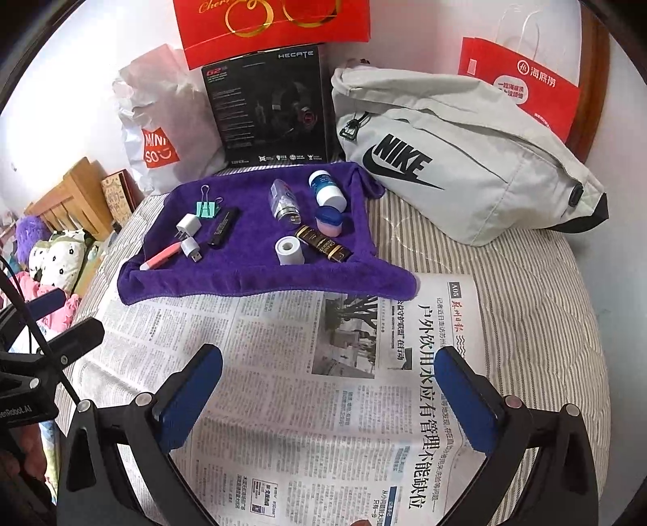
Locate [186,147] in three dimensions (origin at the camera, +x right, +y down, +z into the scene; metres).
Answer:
(-0.260, -0.234, 0.354)

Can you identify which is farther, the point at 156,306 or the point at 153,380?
the point at 156,306

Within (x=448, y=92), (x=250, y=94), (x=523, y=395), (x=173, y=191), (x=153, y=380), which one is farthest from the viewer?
(x=173, y=191)

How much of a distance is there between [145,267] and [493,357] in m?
0.447

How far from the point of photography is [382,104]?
0.975ft

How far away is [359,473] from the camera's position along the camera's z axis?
15.9cm

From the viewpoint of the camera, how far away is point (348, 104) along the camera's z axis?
12.69 inches

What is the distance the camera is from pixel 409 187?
31.2 cm

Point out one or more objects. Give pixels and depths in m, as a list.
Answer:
- white roll (289,251): 0.268 m
- purple towel (251,275): 0.254 m
- dark gold-lettered tube (324,244): 0.295 m

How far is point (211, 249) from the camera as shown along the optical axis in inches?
12.57

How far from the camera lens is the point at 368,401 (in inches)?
7.93

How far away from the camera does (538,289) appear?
0.251 meters

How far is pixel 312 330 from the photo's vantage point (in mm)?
249

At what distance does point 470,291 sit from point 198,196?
44.3cm

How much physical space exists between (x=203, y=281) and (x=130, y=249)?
0.806 feet

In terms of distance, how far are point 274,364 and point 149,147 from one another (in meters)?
0.438

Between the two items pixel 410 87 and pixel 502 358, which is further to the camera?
pixel 410 87

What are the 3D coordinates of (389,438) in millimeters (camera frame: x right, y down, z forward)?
(50, 134, 170)
